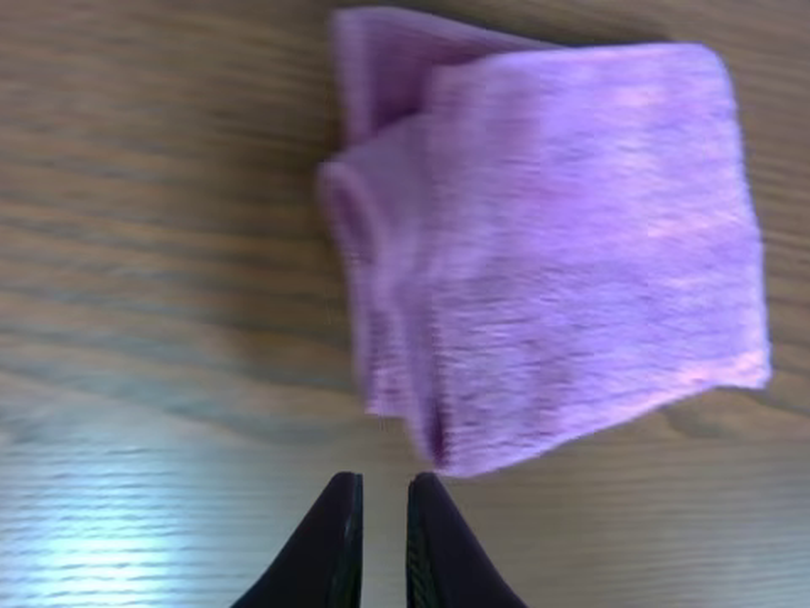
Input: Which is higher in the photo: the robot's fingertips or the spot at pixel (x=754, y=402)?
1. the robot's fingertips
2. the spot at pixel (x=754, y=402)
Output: 2
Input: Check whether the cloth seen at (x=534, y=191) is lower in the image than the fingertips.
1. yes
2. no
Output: 2
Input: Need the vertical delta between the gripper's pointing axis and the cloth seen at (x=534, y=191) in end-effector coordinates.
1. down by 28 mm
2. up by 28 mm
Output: 2
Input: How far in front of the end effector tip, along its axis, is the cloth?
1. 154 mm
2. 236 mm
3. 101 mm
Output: 3
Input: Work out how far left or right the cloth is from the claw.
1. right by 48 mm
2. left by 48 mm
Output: 1
